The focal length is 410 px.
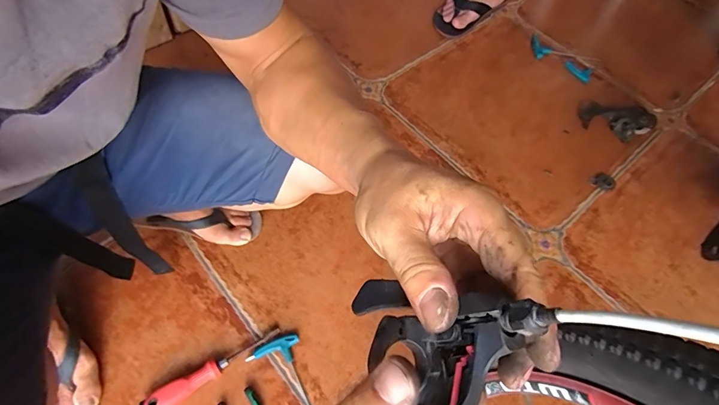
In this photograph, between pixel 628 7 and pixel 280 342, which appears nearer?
pixel 280 342

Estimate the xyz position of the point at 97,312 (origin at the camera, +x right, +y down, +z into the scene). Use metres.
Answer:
(-0.409, 0.171, 0.647)

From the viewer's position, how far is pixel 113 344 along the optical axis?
62.6cm

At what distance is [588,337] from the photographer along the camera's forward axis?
0.265 meters

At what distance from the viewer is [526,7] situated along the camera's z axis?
1098 mm

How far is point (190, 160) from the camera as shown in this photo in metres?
0.444

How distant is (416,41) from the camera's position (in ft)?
3.294

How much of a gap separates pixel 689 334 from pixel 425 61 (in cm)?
92.4

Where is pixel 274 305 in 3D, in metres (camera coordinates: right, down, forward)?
(-0.139, 0.168, 0.674)

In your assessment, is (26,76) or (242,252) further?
(242,252)

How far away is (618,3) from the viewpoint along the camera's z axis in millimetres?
1150

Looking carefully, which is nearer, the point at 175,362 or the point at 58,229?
the point at 58,229

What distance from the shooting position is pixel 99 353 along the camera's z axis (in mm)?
619

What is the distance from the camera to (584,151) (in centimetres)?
86.3

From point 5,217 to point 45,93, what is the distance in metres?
0.233

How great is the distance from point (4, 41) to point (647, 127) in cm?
102.0

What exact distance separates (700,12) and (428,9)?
770 mm

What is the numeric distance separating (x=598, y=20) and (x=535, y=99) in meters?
0.449

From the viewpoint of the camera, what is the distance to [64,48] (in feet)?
0.794

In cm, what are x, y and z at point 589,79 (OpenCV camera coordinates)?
(55.0, -29.4, 98.9)

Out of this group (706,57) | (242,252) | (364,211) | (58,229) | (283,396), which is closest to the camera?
(364,211)

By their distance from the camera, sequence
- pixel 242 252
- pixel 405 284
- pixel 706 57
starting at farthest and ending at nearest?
pixel 706 57 → pixel 242 252 → pixel 405 284

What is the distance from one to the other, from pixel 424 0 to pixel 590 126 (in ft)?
1.710
